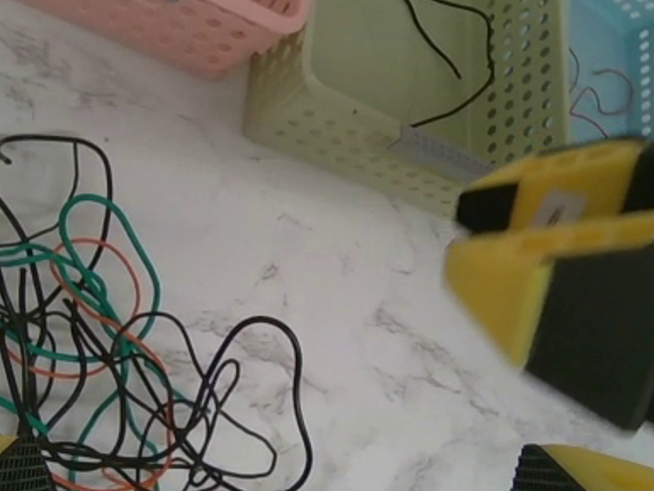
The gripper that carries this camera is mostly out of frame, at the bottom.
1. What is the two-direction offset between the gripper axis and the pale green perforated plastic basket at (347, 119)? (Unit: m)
0.032 m right; 0.027 m down.
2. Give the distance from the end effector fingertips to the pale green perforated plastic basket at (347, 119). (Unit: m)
About 0.272 m.
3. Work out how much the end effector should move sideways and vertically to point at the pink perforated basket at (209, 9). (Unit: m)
0.037 m left; 0.027 m up.
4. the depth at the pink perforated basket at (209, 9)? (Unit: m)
About 0.317 m.
